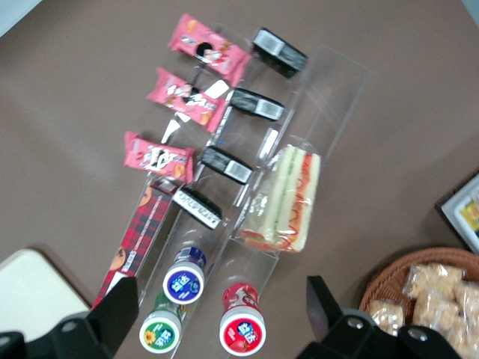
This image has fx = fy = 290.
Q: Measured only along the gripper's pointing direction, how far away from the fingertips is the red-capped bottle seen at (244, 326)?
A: 162 mm
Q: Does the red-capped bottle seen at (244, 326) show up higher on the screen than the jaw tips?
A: no
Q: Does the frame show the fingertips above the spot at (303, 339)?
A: yes
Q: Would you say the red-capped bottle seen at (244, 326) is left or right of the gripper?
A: right
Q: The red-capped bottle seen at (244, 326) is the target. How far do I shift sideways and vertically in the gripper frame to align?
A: right 11 mm; down 139 mm
